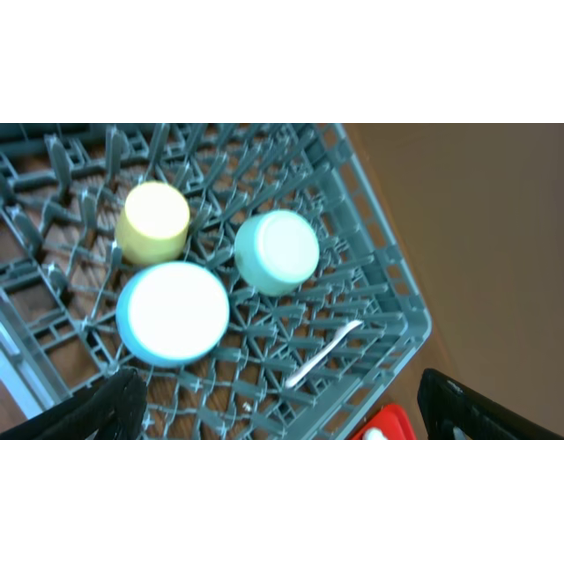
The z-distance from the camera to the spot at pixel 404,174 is 22.6 inches.
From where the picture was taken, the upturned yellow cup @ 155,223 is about 10.9 inches away.
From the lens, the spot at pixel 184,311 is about 11.2 inches away.
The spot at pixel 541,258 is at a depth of 18.0 inches.
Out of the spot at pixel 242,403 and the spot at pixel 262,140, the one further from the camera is the spot at pixel 262,140.
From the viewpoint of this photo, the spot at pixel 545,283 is 18.2 inches away.
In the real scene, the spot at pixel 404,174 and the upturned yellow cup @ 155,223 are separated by 19.8 inches, point to point.
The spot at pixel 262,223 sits 14.1 inches from the camera.
